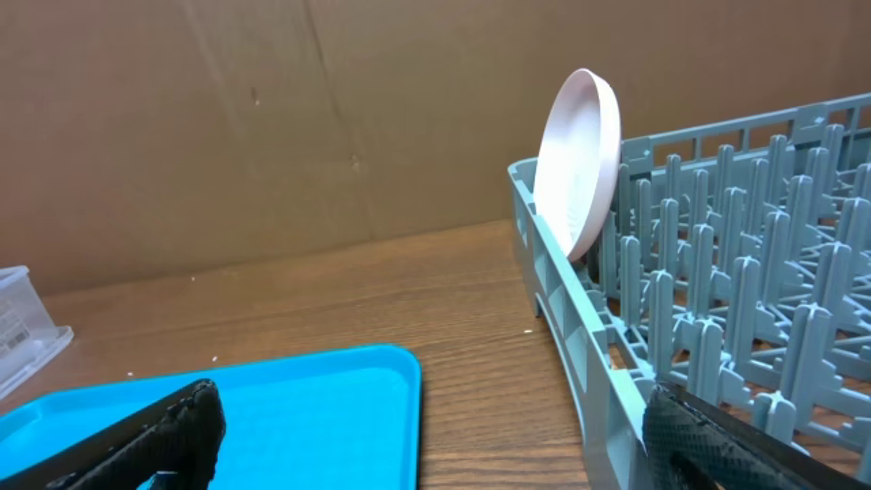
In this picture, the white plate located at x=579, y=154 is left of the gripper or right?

Right.

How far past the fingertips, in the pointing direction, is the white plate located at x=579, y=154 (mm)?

365mm.

